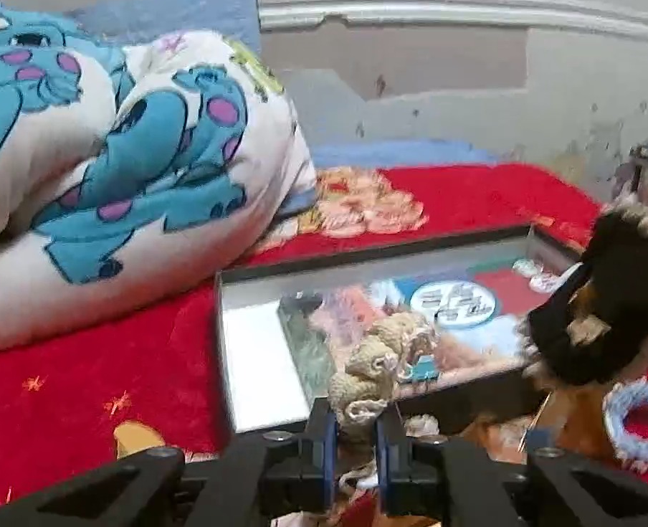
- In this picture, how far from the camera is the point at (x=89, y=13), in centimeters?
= 109.4
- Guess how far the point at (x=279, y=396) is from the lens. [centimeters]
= 36.5
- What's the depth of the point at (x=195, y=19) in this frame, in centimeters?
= 115.9
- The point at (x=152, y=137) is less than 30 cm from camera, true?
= No
